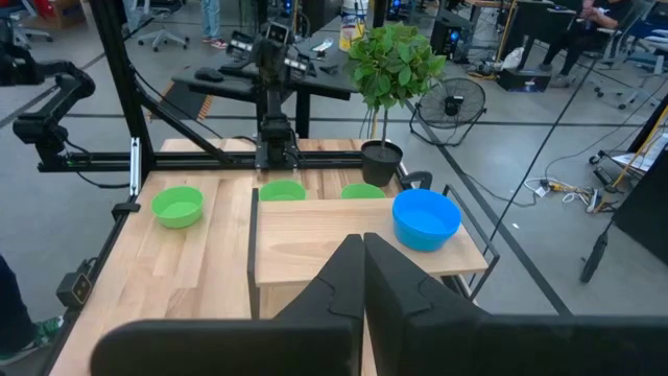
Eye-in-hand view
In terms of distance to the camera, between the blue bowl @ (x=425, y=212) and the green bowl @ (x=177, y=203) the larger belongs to the green bowl.
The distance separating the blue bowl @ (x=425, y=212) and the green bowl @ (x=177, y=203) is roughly 0.589 m.
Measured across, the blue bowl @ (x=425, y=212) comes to 0.117 m.
